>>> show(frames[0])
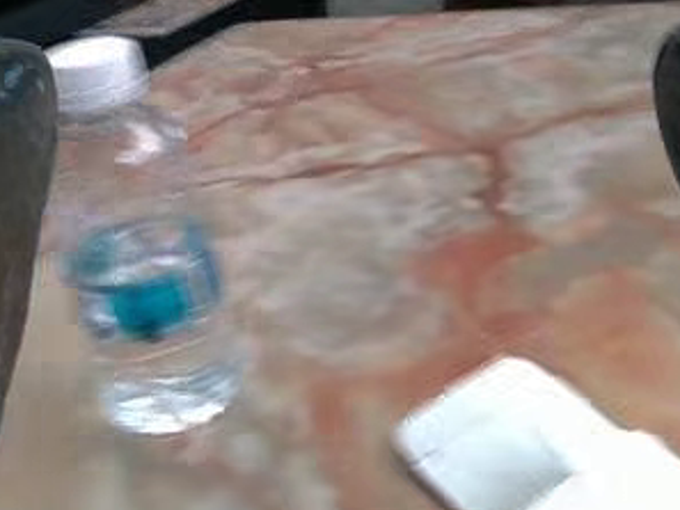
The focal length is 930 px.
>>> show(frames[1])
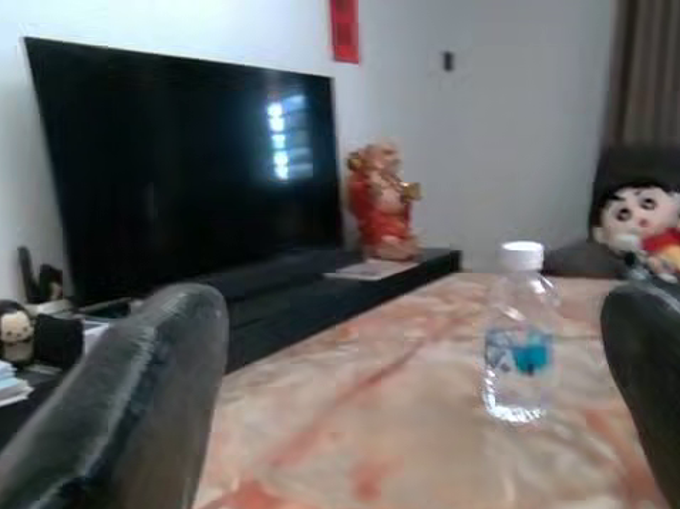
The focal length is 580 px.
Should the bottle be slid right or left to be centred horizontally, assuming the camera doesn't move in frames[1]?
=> left
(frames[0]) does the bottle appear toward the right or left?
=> left
